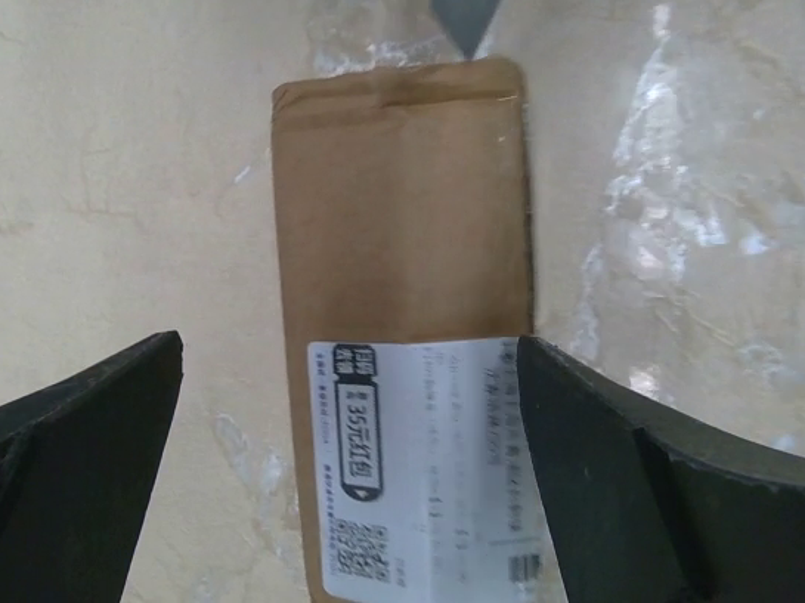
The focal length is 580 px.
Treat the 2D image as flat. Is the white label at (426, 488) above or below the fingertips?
Below.
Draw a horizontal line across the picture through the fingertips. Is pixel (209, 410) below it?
Yes.
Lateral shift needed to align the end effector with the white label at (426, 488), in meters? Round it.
Right by 0.02 meters.
